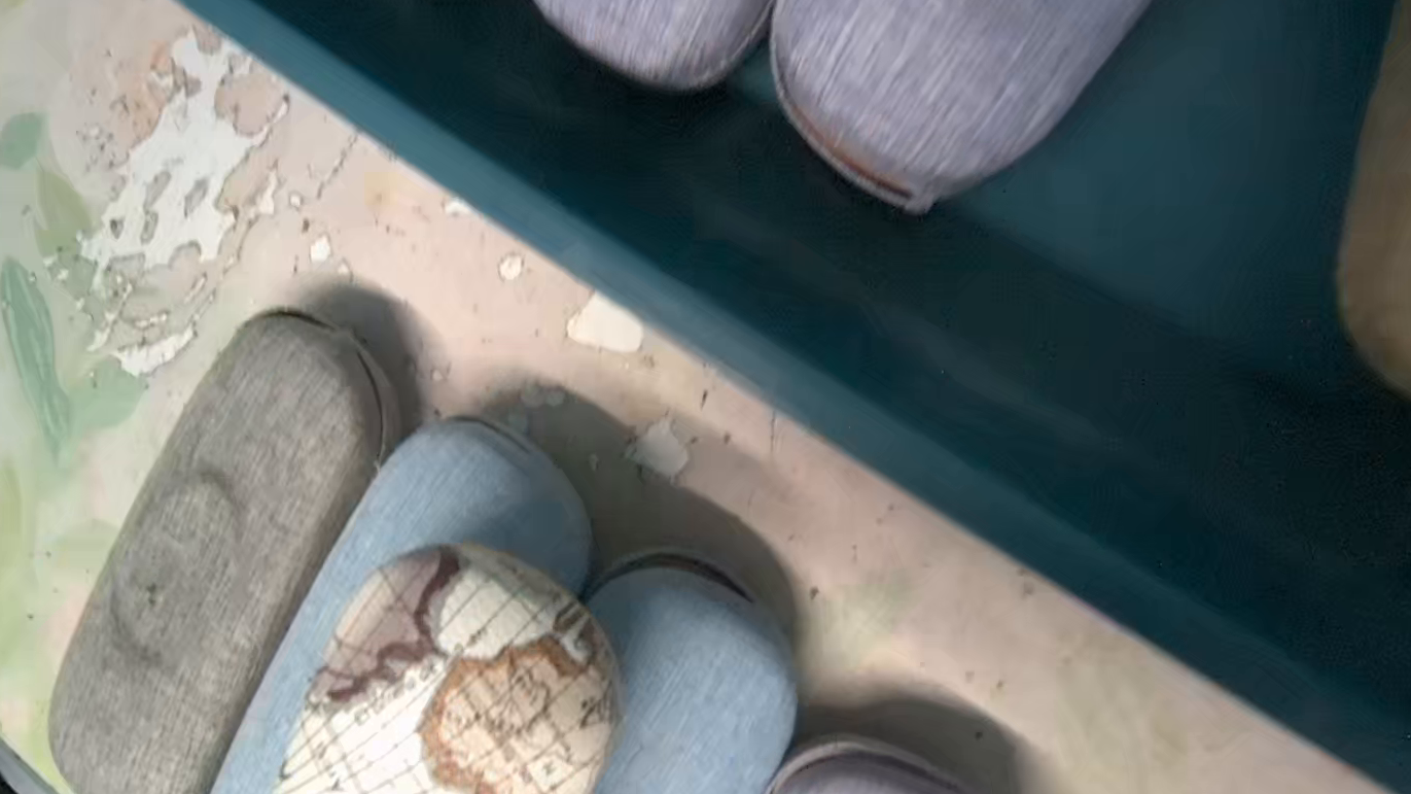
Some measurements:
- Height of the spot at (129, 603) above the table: 3.4 centimetres
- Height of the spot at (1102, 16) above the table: 3.7 centimetres
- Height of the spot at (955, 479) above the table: 7.4 centimetres
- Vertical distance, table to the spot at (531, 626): 5.9 centimetres
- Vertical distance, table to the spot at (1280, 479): 0.0 centimetres
